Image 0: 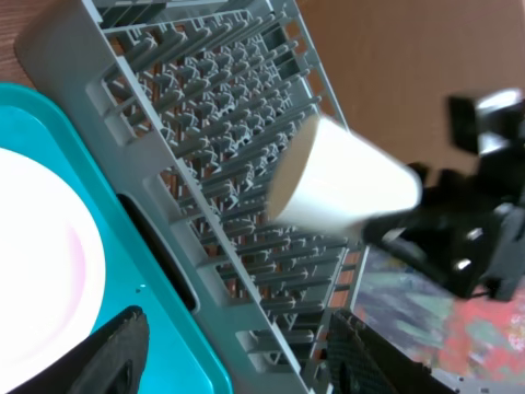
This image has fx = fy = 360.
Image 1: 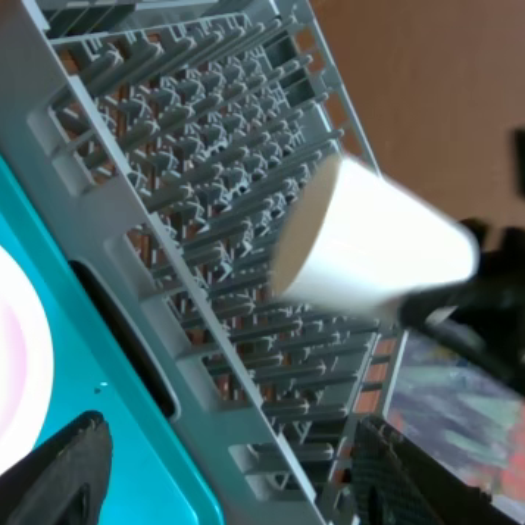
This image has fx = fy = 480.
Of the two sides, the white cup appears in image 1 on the right.
